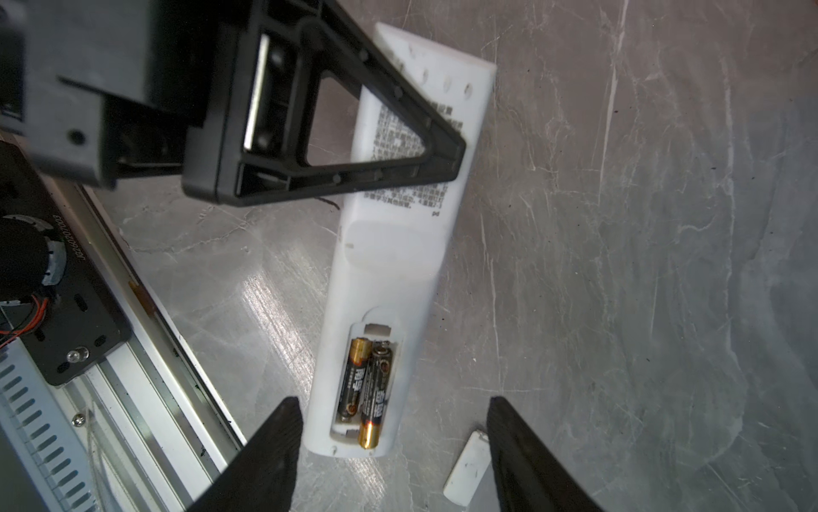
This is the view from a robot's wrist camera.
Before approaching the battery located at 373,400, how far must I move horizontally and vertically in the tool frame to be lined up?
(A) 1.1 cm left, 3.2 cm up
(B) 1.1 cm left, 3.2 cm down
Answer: (B)
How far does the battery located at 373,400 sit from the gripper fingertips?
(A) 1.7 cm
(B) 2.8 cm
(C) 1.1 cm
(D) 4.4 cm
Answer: (D)
